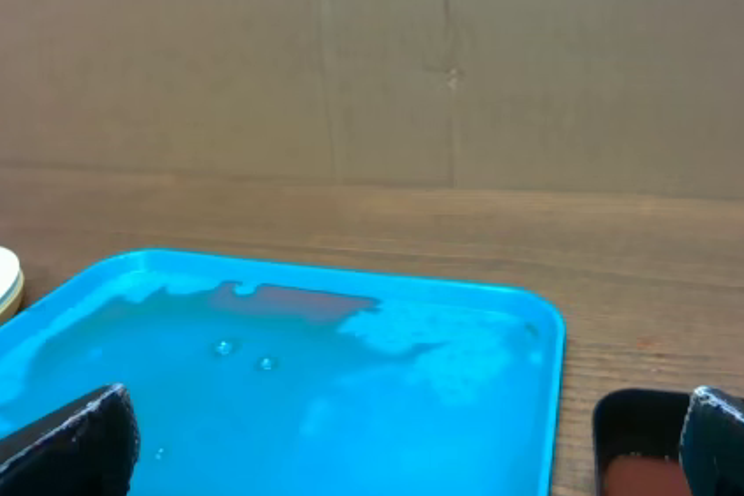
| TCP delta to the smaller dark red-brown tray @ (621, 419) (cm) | right 11, then down 15, then forward 15 |
